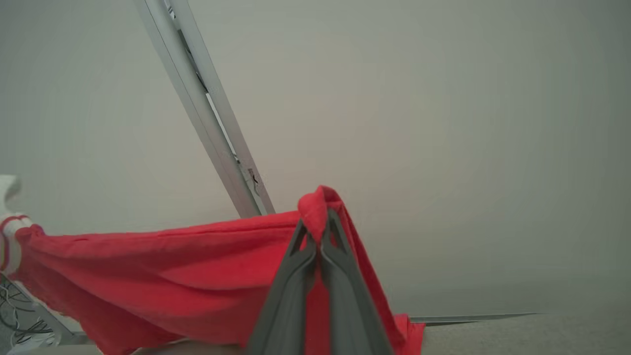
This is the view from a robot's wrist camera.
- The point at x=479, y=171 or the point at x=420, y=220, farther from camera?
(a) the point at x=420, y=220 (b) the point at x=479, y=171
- a
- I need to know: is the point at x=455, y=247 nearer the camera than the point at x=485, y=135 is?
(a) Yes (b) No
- b
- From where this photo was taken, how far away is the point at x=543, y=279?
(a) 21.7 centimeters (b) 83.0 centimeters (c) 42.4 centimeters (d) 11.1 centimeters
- c
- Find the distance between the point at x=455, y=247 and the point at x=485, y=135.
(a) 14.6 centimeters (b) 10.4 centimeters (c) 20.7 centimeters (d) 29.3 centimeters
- c
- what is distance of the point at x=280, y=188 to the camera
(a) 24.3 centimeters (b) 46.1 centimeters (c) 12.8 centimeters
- b
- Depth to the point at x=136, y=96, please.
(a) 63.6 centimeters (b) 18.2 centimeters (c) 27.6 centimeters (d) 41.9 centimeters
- d
